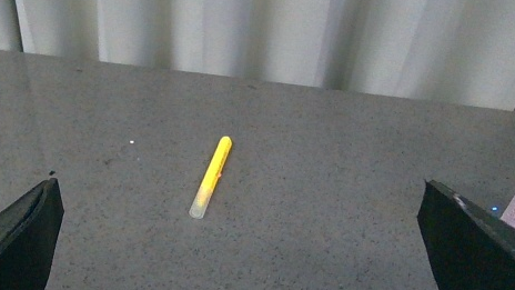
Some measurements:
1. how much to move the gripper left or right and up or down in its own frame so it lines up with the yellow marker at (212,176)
It's 0.9 cm right and 24.4 cm down in the gripper's frame.
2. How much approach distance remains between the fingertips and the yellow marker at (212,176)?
The yellow marker at (212,176) is 30.9 cm ahead.
